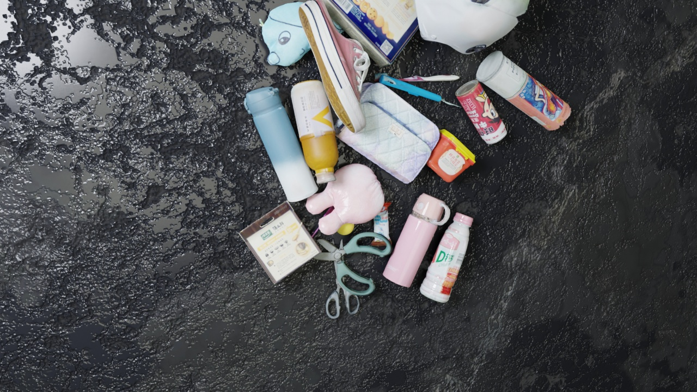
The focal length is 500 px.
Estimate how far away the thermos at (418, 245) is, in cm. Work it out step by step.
Opposite edges: (437, 199), (395, 283)
Actual size across the line of sight ~ 20.1 cm
Apparent size = sqrt((437 - 395)**2 + (283 - 199)**2) = 94 px
Distance = focal length * actual size / apparent size = 500 * 20.1 / 94 = 106.9 cm
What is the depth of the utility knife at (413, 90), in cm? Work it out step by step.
Opposite edges: (376, 74), (459, 107)
Actual size across the line of sight ~ 18.0 cm
Apparent size = sqrt((459 - 376)**2 + (107 - 74)**2) = 89 px
Distance = focal length * actual size / apparent size = 500 * 18.0 / 89 = 101.1 cm
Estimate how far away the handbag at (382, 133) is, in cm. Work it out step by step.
Opposite edges: (337, 119), (417, 175)
Actual size across the line of sight ~ 19.3 cm
Apparent size = sqrt((417 - 337)**2 + (175 - 119)**2) = 98 px
Distance = focal length * actual size / apparent size = 500 * 19.3 / 98 = 98.5 cm
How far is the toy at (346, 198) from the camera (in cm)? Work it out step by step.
Opposite edges: (309, 212), (372, 171)
Actual size across the line of sight ~ 15.2 cm
Apparent size = sqrt((372 - 309)**2 + (212 - 171)**2) = 75 px
Distance = focal length * actual size / apparent size = 500 * 15.2 / 75 = 101.3 cm
